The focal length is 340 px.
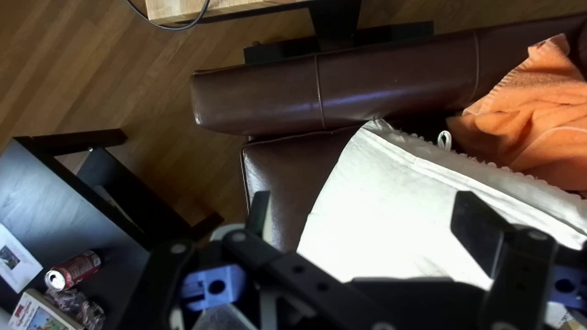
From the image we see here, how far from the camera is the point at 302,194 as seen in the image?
821mm

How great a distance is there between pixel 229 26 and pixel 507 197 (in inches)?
44.42

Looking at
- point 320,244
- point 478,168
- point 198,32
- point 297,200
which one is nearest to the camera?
point 478,168

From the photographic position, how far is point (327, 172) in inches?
31.69

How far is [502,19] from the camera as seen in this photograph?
1110 mm

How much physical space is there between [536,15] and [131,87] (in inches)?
58.06

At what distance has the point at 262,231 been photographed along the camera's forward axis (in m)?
0.127

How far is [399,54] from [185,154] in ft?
3.305

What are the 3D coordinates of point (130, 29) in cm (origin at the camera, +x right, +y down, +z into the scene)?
(-64.7, -53.8, 132.2)

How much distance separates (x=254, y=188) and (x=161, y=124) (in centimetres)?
71.2

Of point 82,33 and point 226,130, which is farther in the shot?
point 82,33

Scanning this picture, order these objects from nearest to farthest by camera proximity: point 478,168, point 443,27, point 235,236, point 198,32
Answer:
1. point 235,236
2. point 478,168
3. point 443,27
4. point 198,32

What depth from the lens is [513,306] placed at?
0.249ft

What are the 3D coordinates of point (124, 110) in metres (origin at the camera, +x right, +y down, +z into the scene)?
(-0.702, -0.228, 1.377)

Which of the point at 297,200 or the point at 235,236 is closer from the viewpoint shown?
the point at 235,236

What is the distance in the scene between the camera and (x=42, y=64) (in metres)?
1.404

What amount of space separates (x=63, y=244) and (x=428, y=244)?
986 mm

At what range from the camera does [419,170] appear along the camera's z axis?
1.826 ft

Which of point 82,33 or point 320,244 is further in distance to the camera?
point 82,33

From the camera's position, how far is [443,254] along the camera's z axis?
47.1 centimetres

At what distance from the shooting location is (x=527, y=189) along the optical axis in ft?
1.470

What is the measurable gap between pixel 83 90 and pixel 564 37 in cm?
156.4

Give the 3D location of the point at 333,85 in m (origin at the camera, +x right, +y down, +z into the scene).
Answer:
(0.067, -0.145, 0.603)
